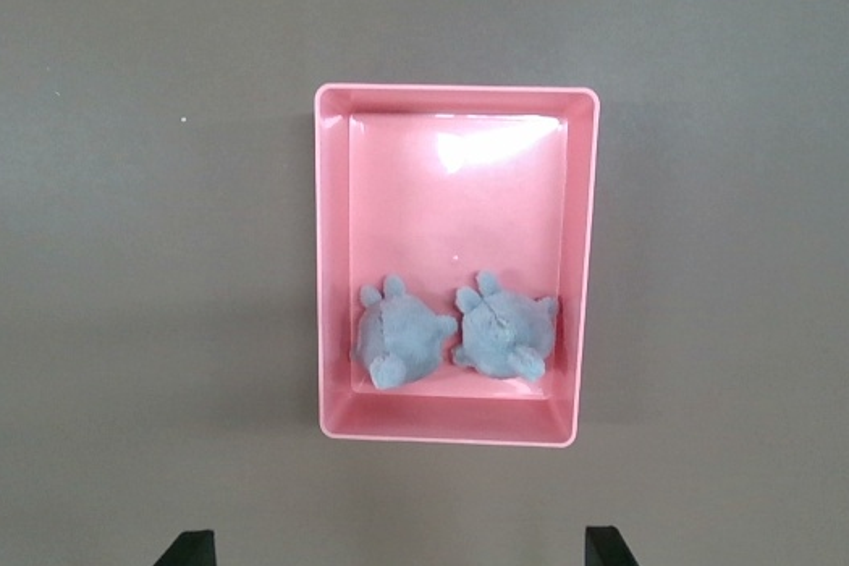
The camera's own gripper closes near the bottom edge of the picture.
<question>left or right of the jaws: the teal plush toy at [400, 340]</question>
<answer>left</answer>
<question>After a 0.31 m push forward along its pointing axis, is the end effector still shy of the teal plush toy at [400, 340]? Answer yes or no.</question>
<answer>Yes.</answer>
